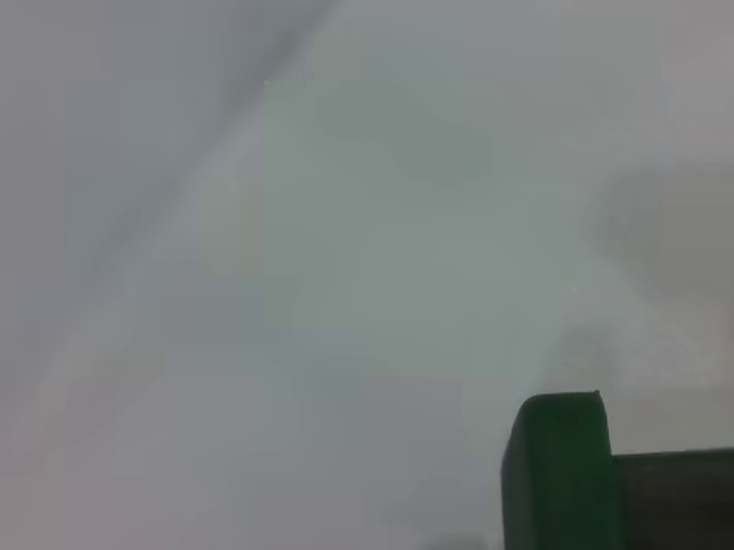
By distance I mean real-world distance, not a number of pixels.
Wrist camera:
**Question:** How distant is the spot at (227, 382) from the spot at (493, 14)? No need to be exact.
**Answer:** 220 mm.

**Question:** How far apart, point to point, are the spot at (246, 36) and the spot at (674, 68)? No need to be exact.
**Answer:** 207 mm.

**Question:** Camera distance of the spot at (523, 59)? No need to be exact.
**Answer:** 446 mm.

**Question:** what is distance between the spot at (373, 133) and the spot at (523, 59)
No need to be exact.
**Answer:** 79 mm.

